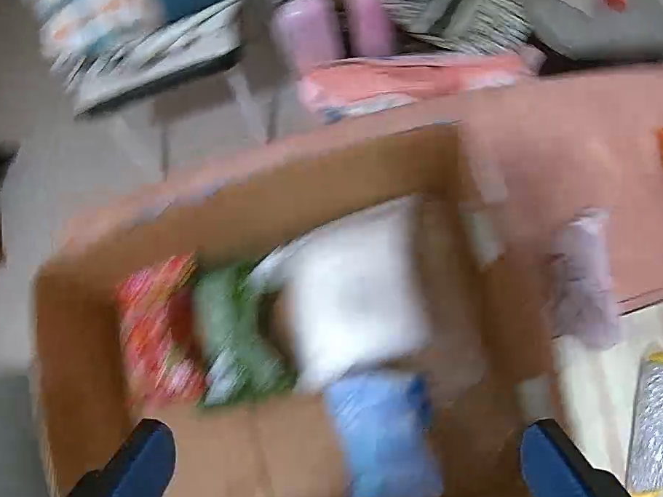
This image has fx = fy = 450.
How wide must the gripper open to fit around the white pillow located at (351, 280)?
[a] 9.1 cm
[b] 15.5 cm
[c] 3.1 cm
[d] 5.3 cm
a
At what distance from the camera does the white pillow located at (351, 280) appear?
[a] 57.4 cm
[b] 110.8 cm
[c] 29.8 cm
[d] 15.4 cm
c
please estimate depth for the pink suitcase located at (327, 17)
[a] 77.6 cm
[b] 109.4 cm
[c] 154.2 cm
a
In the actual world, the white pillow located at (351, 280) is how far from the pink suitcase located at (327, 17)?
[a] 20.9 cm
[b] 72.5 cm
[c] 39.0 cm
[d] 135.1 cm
b
